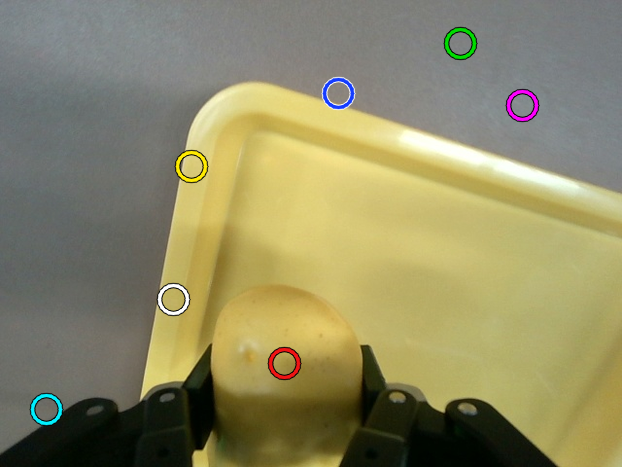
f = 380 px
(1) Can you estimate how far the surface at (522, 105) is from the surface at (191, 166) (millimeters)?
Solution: About 191 mm apart.
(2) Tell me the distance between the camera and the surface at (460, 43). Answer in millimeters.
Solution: About 204 mm from the camera.
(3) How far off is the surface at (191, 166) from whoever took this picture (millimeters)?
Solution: Its depth is about 210 mm.
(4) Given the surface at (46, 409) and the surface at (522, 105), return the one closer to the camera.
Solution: The surface at (522, 105) is nearer.
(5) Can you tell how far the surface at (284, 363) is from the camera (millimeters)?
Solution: Close to 124 mm.
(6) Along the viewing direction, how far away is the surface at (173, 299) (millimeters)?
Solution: About 236 mm from the camera.
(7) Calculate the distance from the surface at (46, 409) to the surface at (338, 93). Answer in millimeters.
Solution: Estimated: 309 mm.
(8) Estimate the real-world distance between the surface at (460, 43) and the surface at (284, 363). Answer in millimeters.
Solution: That's roughly 190 mm.
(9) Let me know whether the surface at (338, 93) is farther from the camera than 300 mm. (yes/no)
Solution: no
